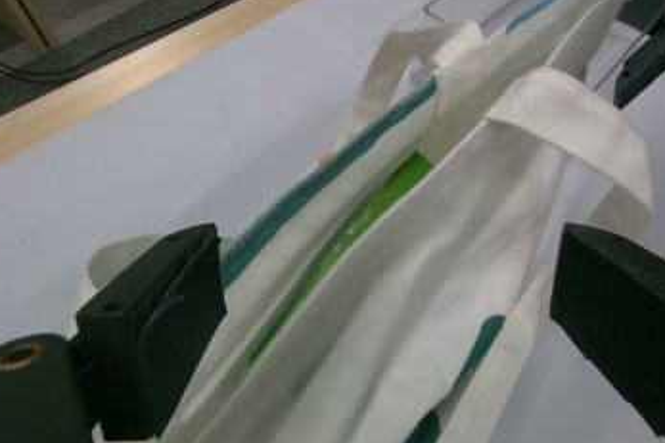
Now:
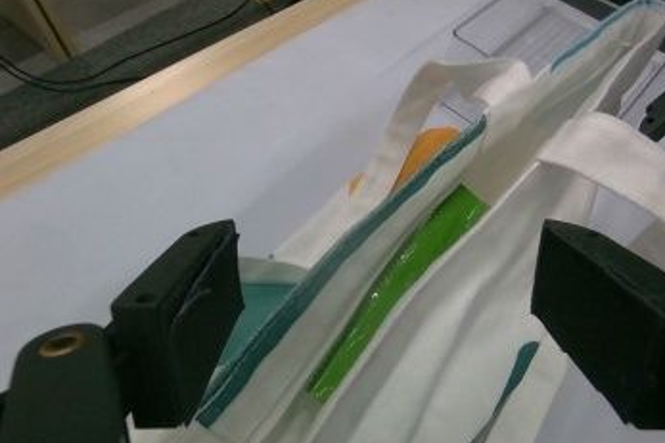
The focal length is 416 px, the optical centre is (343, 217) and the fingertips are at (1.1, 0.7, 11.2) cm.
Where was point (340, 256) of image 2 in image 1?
[278, 219]
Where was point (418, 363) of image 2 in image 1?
[366, 331]
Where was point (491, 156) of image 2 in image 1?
[449, 123]
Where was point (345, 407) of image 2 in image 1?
[282, 373]
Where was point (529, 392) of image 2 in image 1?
[496, 366]
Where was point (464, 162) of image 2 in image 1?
[417, 126]
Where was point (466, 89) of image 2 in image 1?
[424, 55]
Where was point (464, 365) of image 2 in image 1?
[424, 337]
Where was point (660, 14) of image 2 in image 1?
out of view
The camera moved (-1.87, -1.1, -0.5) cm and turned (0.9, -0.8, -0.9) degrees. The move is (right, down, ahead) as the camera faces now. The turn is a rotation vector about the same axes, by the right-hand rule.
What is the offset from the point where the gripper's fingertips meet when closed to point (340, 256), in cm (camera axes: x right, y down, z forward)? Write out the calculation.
Same point in image 1: (278, 219)
Lens distortion: small
With the camera's turn undone = (278, 219) rotated by (-0.9, 0.8, 0.9) degrees = (284, 225)
Shift in x = 284 - 340 = -56 px
Pixels from centre = 284 - 343 = -59 px
Depth = (focal length * move right - pixels from centre * move ahead) / shift = (416 * (-1.87) - (-59) * (-0.5)) / (-56) = (-777.92 - 29.5) / (-56) = -807.42 / (-56) = 14.4 cm
Right of the camera = (x - centre x) * depth / focal length = (340 - 343) * 14.4 / 416 = -0.1 cm
Down from the camera = (y - centre y) * depth / focal length = (256 - 217) * 14.4 / 416 = 1.4 cm
From the fingertips = (right, down, depth) - fingertips = (-0.1, 1.4, 14.4) - (1.1, 0.7, 11.2) = (-1.2, 0.7, 3.2) cm
Between the fingers? no
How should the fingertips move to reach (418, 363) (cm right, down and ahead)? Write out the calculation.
Same point in image 1: (366, 331)
Lens distortion: small
With the camera's turn undone = (366, 331) rotated by (-0.9, 0.8, 0.9) degrees = (370, 339)
Shift in x = 370 - 418 = -48 px
Pixels from centre = 370 - 343 = 27 px
Depth = (focal length * move right - pixels from centre * move ahead) / shift = (416 * (-1.87) - 27 * (-0.5)) / (-48) = (-777.92 - (-13.5)) / (-48) = -764.42 / (-48) = 15.9 cm
Right of the camera = (x - centre x) * depth / focal length = (418 - 343) * 15.9 / 416 = 2.9 cm
Down from the camera = (y - centre y) * depth / focal length = (363 - 217) * 15.9 / 416 = 5.6 cm
From the fingertips = (right, down, depth) - fingertips = (2.9, 5.6, 15.9) - (1.1, 0.7, 11.2) = (1.8, 4.9, 4.7) cm
Between the fingers? no
